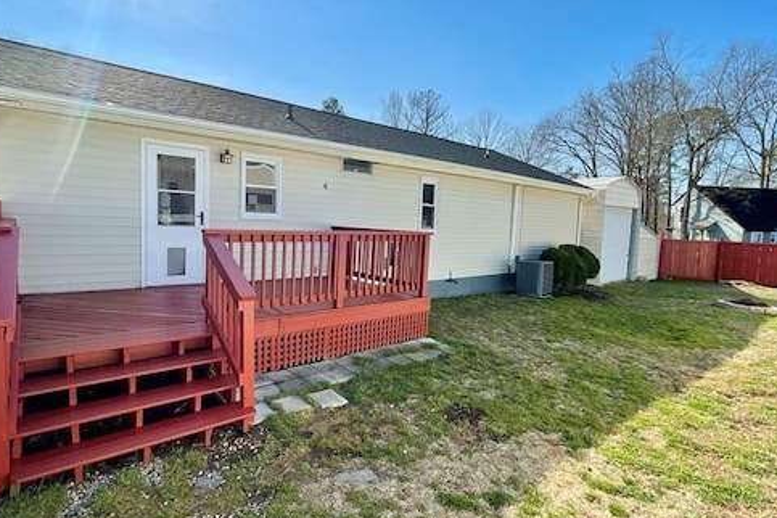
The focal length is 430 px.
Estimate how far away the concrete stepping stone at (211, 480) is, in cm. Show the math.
Opposite edges: (194, 484), (224, 477)
Actual span ≈ 20.3 cm
Apparent span = √((224 - 194)² + (484 - 477)²) = 31 px
Distance = focal length · actual span / apparent span = 430 · 20.3 / 31 = 281.6 cm
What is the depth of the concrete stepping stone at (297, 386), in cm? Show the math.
Opposite edges: (281, 391), (311, 383)
Actual span ≈ 31.6 cm
Apparent span = √((311 - 281)² + (391 - 383)²) = 31 px
Distance = focal length · actual span / apparent span = 430 · 31.6 / 31 = 438.3 cm
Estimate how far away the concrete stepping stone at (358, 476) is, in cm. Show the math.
Opposite edges: (333, 480), (376, 475)
Actual span ≈ 30.1 cm
Apparent span = √((376 - 333)² + (480 - 475)²) = 43 px
Distance = focal length · actual span / apparent span = 430 · 30.1 / 43 = 301.0 cm
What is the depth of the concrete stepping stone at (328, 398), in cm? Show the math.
Opposite edges: (308, 394), (348, 403)
Actual span ≈ 38.6 cm
Apparent span = √((348 - 308)² + (403 - 394)²) = 41 px
Distance = focal length · actual span / apparent span = 430 · 38.6 / 41 = 404.8 cm
